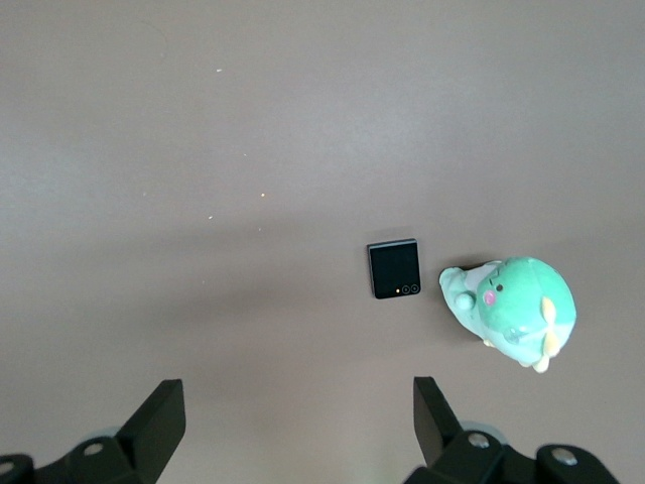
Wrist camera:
- What is the distance between the spot at pixel (452,52) and the spot at pixel (142,65), measured point to point?
[A] 11.4 cm [B] 81.6 cm [C] 21.9 cm [D] 42.3 cm
- D
- What is the distance between the spot at pixel (78,427) and the spot at pixel (318,242), measured point to point?
[A] 95.8 cm [B] 48.5 cm [C] 24.5 cm [D] 189.3 cm
- B
- What is the distance between the spot at pixel (182,184) and the spot at pixel (28,223), measured point to point?
[A] 23.1 cm [B] 13.2 cm
- A
- Guess how far the spot at pixel (78,427) is from the lens.
[A] 30.5 cm [B] 123.5 cm [C] 61.4 cm [D] 248.3 cm
- C
